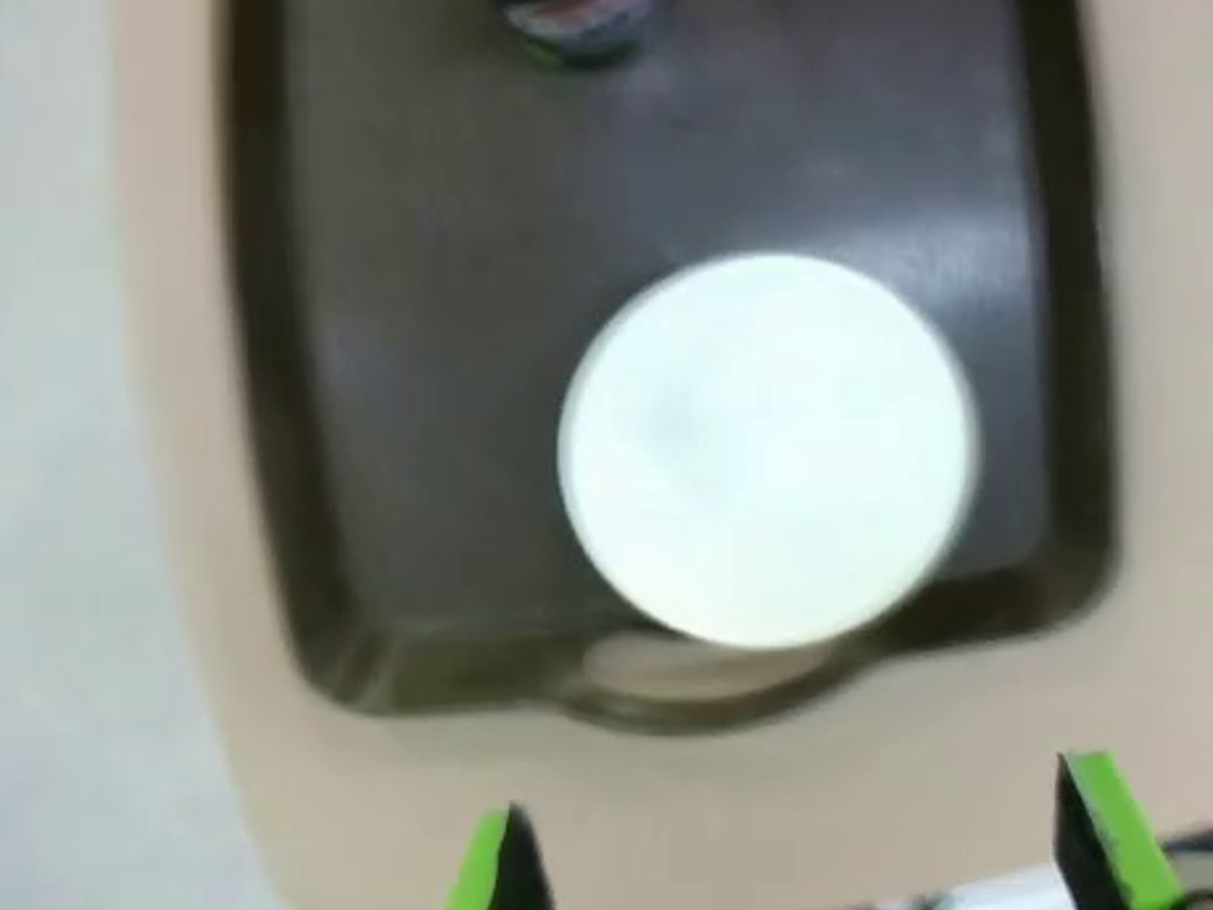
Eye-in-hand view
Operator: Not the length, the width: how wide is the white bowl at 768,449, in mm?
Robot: About 117 millimeters.
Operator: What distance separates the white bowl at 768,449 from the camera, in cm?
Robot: I'd say 25.9 centimeters.
